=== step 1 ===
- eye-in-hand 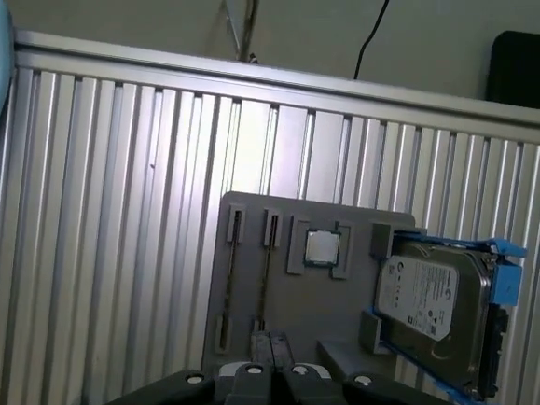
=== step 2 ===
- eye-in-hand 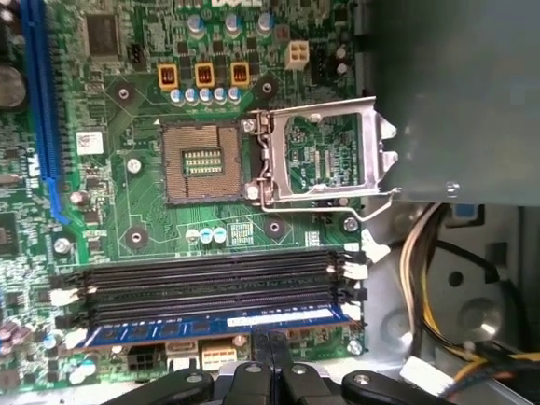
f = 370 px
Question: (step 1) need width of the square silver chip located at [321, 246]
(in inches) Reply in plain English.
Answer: Somewhere near 1.3 inches.

